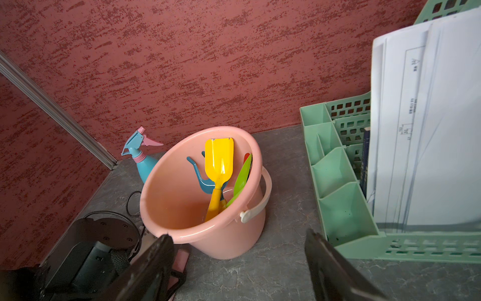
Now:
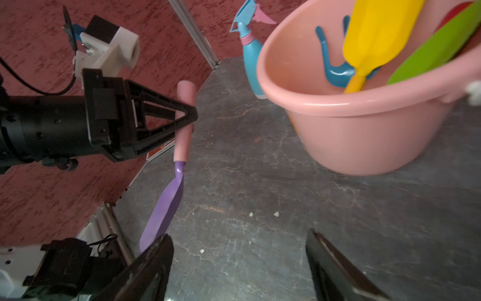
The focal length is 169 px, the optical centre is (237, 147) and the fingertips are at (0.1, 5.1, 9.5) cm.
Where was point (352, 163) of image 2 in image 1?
[229, 252]
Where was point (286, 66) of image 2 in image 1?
[165, 193]
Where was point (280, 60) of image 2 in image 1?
[158, 192]
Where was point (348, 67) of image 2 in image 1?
[211, 182]
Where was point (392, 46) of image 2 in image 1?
[229, 170]
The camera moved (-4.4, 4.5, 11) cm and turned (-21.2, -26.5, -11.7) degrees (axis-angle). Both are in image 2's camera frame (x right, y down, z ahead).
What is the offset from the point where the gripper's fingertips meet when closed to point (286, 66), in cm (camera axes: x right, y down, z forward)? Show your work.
Match in image 1: (165, 193)
Lens distortion: small, but non-square pixels can throw off triangulation
Estimated depth ≈ 24.7 cm
Right of the camera ≈ 7.2 cm
Down from the camera ≈ -11.1 cm
From the fingertips = (right, down, depth) - fingertips = (7.2, -11.1, 24.7) - (0.1, 5.1, 9.5) = (7.1, -16.2, 15.2) cm
Between the fingers? no
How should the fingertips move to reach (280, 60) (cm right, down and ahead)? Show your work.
Match in image 1: (158, 192)
Lens distortion: small, but non-square pixels can throw off triangulation
Estimated depth ≈ 23.9 cm
Right of the camera ≈ 6.2 cm
Down from the camera ≈ -11.5 cm
From the fingertips = (right, down, depth) - fingertips = (6.2, -11.5, 23.9) - (0.1, 5.1, 9.5) = (6.1, -16.6, 14.4) cm
Between the fingers? no
